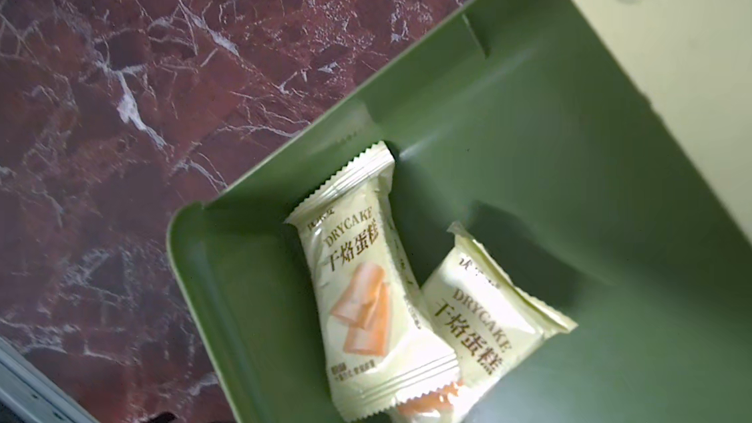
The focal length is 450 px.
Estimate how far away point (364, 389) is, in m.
0.159
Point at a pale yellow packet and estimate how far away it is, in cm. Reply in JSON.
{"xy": [389, 359], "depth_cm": 15.4}
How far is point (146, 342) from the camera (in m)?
0.402
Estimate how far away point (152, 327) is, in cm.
40.2
